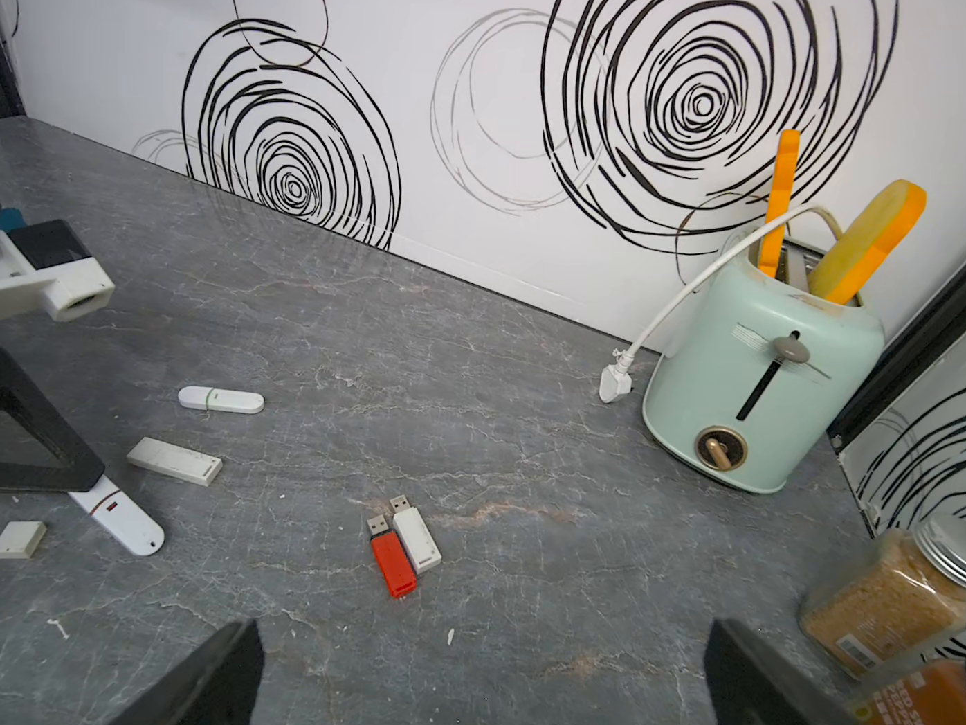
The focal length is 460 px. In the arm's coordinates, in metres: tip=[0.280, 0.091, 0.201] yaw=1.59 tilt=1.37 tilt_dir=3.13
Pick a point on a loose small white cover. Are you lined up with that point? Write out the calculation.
Loose small white cover: at (17, 540)
Going straight down, the gripper lands: below the picture
Offset right in the picture: about -0.237 m
Offset up in the picture: about 0.105 m
Picture right, in the arm's axes = (cos(yaw), sin(yaw)) = (cos(1.59), sin(1.59)) = (-0.019, 1.000)
Picture up, in the arm's axes = (-sin(yaw), cos(yaw)) = (-1.000, -0.019)
Move = offset right * picture right + offset up * picture up = -0.237 * (-0.019, 1.000) + 0.105 * (-1.000, -0.019) = (-0.100, -0.239) m
New position = tip + move = (0.280, 0.091) + (-0.100, -0.239) = (0.180, -0.148) m
Length of the move = sqrt((-0.100)^2 + (-0.239)^2) = 0.259 m
Lined up (within 0.02 m)? 0.259 >= 0.02, so no
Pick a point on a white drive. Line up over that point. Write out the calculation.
White drive: at (417, 536)
Going straight down, the gripper lands: below the picture
Offset right in the picture: about -0.016 m
Offset up in the picture: about 0.143 m
Picture right, in the arm's axes = (cos(yaw), sin(yaw)) = (cos(1.59), sin(1.59)) = (-0.019, 1.000)
Picture up, in the arm's axes = (-sin(yaw), cos(yaw)) = (-1.000, -0.019)
Move = offset right * picture right + offset up * picture up = -0.016 * (-0.019, 1.000) + 0.143 * (-1.000, -0.019) = (-0.143, -0.019) m
New position = tip + move = (0.280, 0.091) + (-0.143, -0.019) = (0.137, 0.072) m
Length of the move = sqrt((-0.143)^2 + (-0.019)^2) = 0.144 m
Lined up before moving (within 0.02 m)? 0.144 >= 0.02, so no
